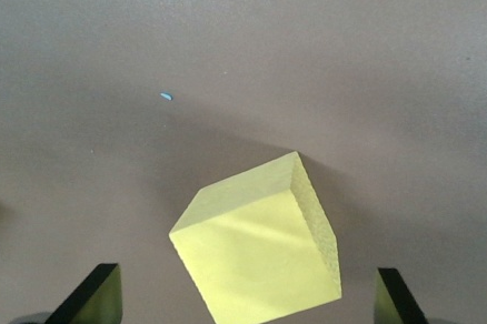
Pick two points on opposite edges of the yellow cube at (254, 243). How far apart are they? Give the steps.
Physical size ≈ 8.0 cm
Opposite edges: (228, 177), (284, 315)
Size in the image = sqrt((284 - 228)^2 + (315 - 177)^2) = 149 px
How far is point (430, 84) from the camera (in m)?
0.233
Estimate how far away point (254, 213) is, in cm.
19.7
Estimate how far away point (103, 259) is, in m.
0.280
